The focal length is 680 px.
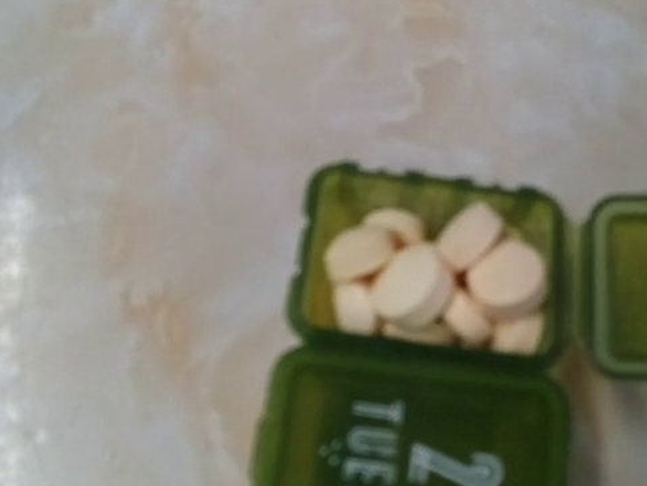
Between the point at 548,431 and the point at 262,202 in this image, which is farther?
the point at 262,202

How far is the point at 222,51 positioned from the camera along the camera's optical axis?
13.7cm

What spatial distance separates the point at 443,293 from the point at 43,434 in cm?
6.9

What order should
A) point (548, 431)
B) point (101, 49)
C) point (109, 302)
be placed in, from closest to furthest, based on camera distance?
1. point (548, 431)
2. point (109, 302)
3. point (101, 49)

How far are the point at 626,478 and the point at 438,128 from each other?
0.238 feet

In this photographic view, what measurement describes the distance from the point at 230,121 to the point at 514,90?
58 millimetres

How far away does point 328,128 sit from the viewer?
5.13 inches

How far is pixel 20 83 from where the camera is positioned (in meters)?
0.134

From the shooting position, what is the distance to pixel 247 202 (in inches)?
4.89

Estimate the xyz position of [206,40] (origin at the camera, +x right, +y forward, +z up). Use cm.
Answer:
(-2.5, 13.8, 4.2)

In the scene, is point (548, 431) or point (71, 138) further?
point (71, 138)

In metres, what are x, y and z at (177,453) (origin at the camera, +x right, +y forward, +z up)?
(-0.023, 0.107, -0.034)

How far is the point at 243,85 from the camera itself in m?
0.134

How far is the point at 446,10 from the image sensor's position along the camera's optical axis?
0.142m

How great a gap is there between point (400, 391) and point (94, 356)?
0.177 feet

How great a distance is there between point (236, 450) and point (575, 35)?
0.110 metres

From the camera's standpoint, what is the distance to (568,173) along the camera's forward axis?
12.8 centimetres

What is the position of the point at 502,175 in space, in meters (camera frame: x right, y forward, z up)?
(0.034, 0.127, 0.013)

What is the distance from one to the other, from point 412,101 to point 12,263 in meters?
0.082

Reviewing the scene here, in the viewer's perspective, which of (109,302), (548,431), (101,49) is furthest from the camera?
(101,49)

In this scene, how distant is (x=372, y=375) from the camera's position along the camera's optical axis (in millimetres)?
92

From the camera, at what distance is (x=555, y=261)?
100mm

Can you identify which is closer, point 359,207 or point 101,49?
point 359,207
